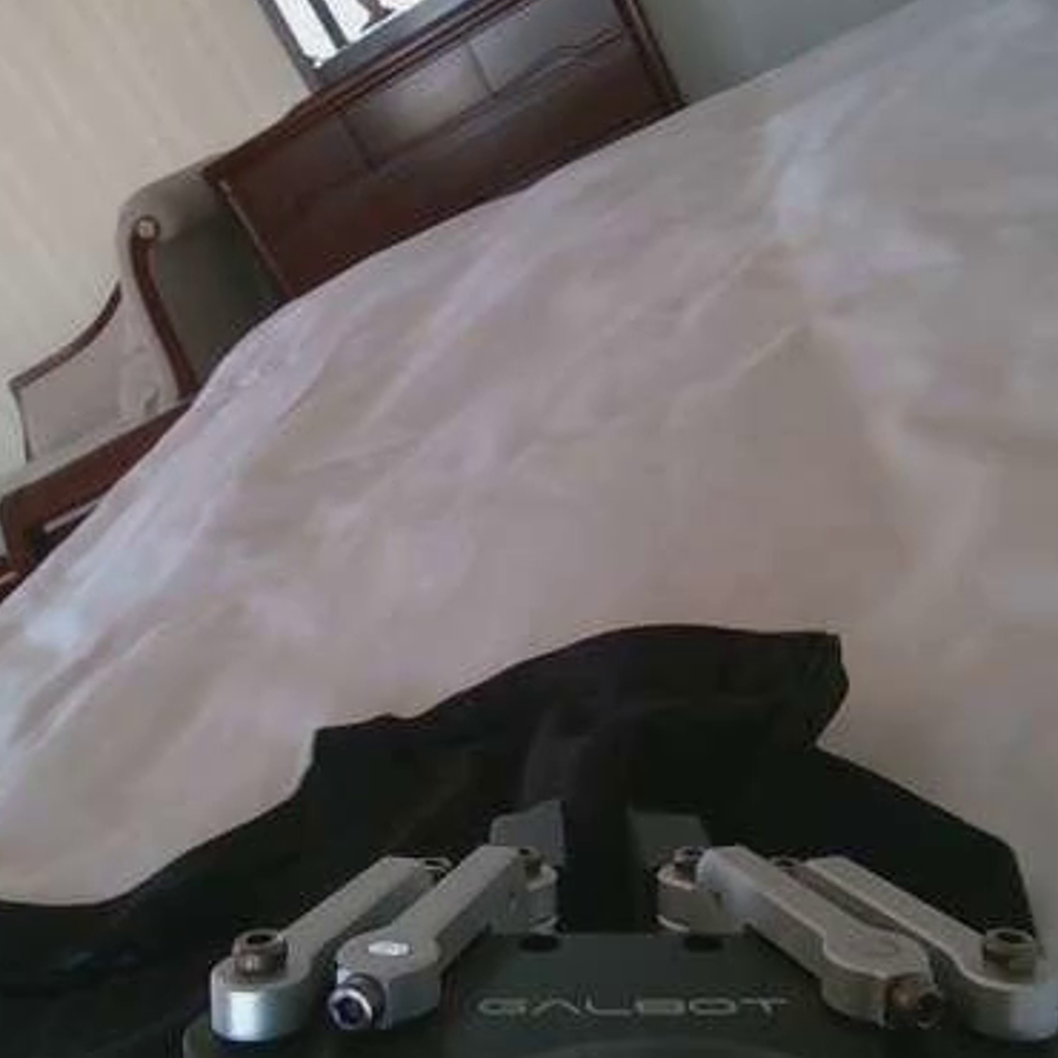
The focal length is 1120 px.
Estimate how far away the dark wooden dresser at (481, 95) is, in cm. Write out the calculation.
Physical size ≈ 111.4 cm
Edges: (239, 214), (642, 17)
Size in pixels = √((642 - 239)² + (214 - 17)²) = 449 px
Distance from the camera = focal length · physical size / size in pixels = 1120 · 111.4 / 449 = 277.9 cm
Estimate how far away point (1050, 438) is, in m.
0.33
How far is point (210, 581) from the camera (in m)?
0.59
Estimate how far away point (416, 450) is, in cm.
62.3
